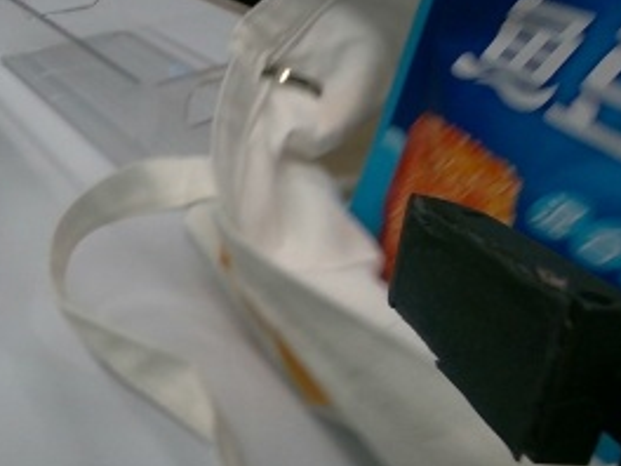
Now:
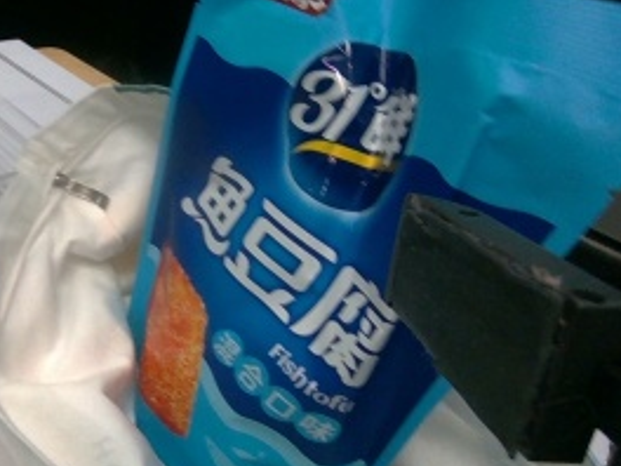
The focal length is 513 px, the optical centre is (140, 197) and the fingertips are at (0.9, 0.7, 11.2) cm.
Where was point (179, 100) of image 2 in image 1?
out of view
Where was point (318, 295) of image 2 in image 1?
out of view
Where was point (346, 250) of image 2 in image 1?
out of view
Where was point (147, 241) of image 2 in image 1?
[384, 125]
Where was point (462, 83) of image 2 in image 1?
out of view
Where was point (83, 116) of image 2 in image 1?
out of view
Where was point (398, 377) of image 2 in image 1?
out of view
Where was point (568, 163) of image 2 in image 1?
out of view
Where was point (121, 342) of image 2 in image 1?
[360, 237]
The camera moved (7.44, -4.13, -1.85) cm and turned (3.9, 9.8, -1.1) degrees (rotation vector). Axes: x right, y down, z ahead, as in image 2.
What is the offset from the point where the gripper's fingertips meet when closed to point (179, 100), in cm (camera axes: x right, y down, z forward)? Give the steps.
Match in image 1: out of view, so can't triangulate
Estimated depth ≈ 24.7 cm
Right of the camera = (x − centre x) × depth ÷ focal length = (179 − 140) × 24.7 ÷ 513 = 1.9 cm
Down from the camera = (y − centre y) × depth ÷ focal length = (100 − 197) × 24.7 ÷ 513 = -4.7 cm
Offset = (right, down, depth) − fingertips = (1.9, -4.7, 24.7) − (0.9, 0.7, 11.2) = (1.0, -5.4, 13.5) cm
If I closed now, would that point be between the fingertips? no
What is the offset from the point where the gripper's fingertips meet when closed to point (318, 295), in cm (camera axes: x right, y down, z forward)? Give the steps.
Match in image 1: out of view, so can't triangulate
Estimated depth ≈ 18.7 cm
Right of the camera = (x − centre x) × depth ÷ focal length = (318 − 140) × 18.7 ÷ 513 = 6.5 cm
Down from the camera = (y − centre y) × depth ÷ focal length = (295 − 197) × 18.7 ÷ 513 = 3.6 cm
Offset = (right, down, depth) − fingertips = (6.5, 3.6, 18.7) − (0.9, 0.7, 11.2) = (5.6, 2.9, 7.5) cm
If I closed now, would that point be between the fingertips? no
